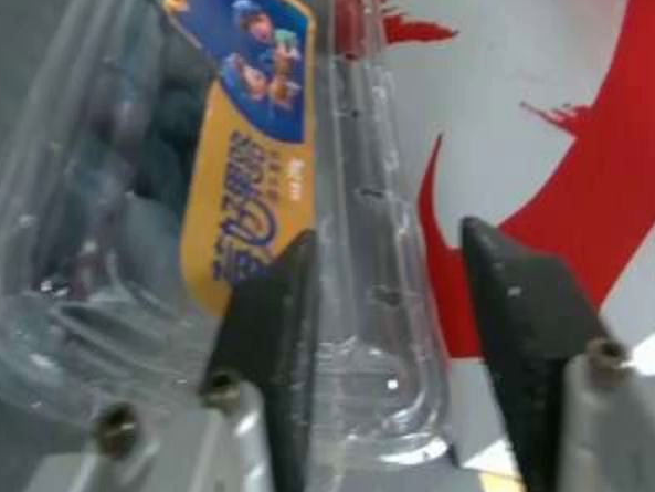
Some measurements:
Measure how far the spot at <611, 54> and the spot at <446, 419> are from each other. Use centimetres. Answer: 15.4 cm
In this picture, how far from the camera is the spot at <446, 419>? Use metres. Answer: 0.271 m
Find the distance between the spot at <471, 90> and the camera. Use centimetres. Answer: 29.4 cm
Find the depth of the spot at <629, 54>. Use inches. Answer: 9.4 in
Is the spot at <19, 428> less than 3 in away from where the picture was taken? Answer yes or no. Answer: no
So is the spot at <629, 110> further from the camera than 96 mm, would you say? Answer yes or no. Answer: yes
